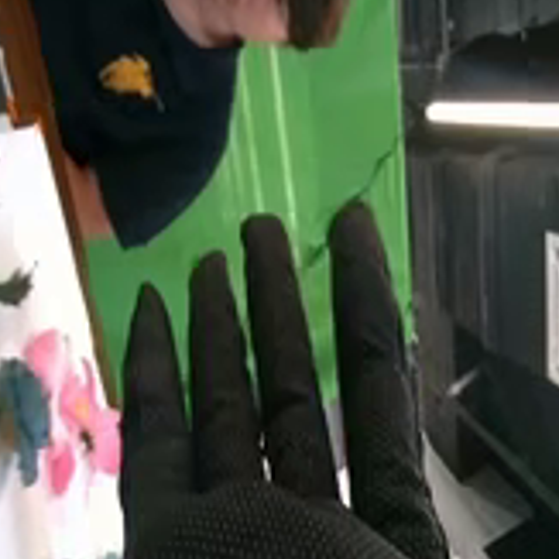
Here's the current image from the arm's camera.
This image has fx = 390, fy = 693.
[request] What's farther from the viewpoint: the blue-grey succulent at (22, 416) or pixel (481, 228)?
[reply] pixel (481, 228)
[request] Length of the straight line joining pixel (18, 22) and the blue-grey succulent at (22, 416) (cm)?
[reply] 30.2 centimeters
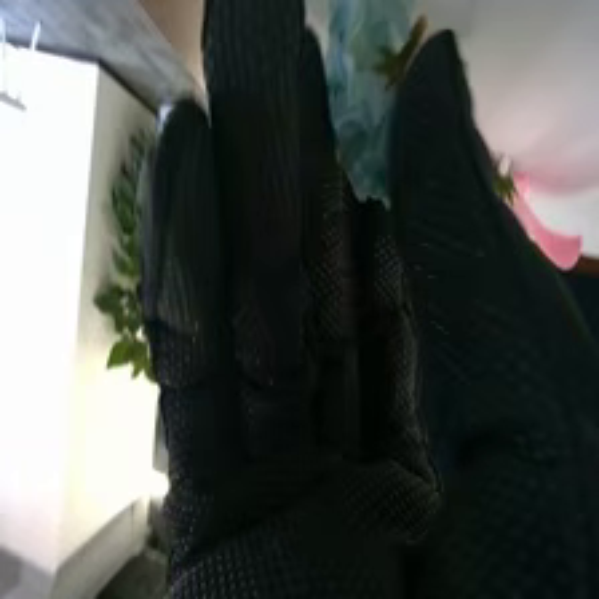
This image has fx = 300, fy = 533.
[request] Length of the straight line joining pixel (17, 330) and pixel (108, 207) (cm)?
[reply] 78.7 centimeters
